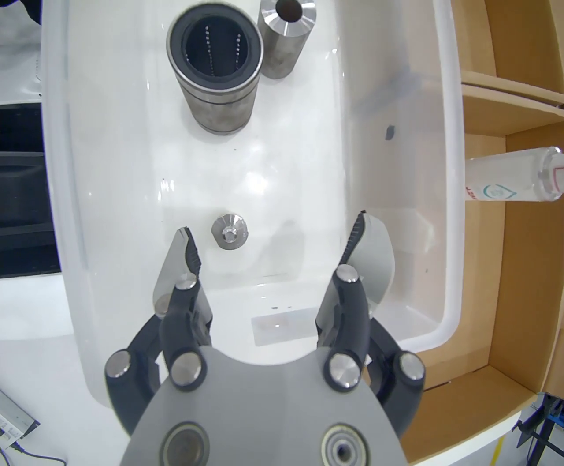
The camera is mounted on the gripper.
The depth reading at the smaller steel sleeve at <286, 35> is 13.2 cm.
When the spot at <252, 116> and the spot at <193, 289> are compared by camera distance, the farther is the spot at <252, 116>.
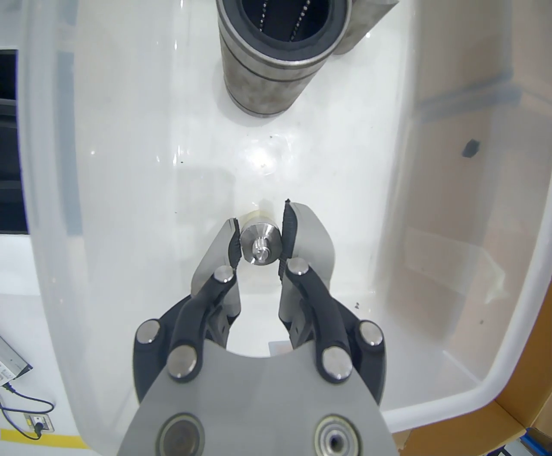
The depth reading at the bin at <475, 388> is 9.6 cm.
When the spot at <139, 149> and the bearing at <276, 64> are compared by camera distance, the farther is the spot at <139, 149>.
